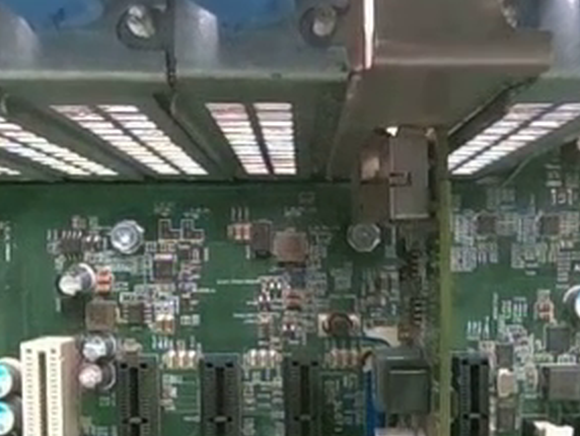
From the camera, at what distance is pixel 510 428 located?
19.4 cm

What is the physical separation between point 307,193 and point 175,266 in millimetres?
37

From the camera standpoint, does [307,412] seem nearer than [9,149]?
No

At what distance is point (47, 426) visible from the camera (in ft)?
0.61

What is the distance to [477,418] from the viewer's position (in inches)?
7.46

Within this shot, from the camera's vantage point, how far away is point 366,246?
0.646 ft

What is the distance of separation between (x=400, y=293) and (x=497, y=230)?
0.03 meters

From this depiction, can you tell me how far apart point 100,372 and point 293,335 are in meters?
0.05

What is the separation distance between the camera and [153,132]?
0.13m

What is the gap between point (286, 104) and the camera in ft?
0.35

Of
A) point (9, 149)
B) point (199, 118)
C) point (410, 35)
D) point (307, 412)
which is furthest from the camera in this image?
point (307, 412)

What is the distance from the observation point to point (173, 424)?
0.20m

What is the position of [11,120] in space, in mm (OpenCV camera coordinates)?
(-39, -13, 117)

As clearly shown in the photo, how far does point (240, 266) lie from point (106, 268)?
3.3cm

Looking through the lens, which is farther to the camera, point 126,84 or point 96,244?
point 96,244

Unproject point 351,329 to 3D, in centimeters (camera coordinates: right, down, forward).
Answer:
(1.5, 2.8, 19.7)

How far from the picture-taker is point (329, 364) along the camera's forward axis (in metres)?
0.20
